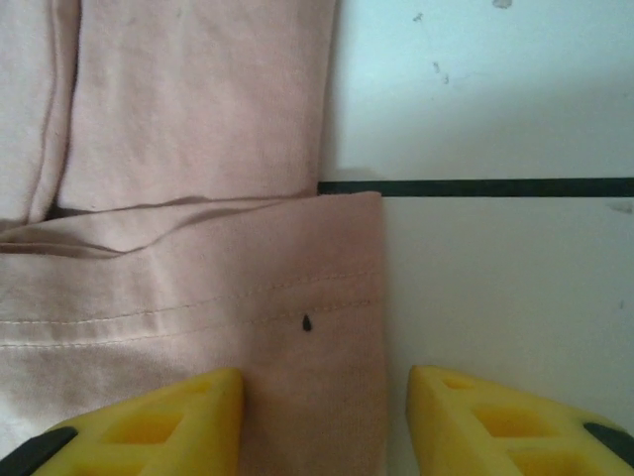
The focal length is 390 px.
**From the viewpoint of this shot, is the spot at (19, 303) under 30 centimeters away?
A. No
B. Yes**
B

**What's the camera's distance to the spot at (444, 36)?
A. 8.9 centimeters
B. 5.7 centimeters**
A

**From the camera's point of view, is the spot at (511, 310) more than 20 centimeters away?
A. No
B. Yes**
A

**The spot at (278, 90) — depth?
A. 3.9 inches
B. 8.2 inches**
A

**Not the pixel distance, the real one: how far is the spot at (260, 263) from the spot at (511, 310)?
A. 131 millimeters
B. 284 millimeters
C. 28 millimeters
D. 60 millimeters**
D

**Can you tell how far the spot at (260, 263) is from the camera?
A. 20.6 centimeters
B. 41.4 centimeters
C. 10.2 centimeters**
C

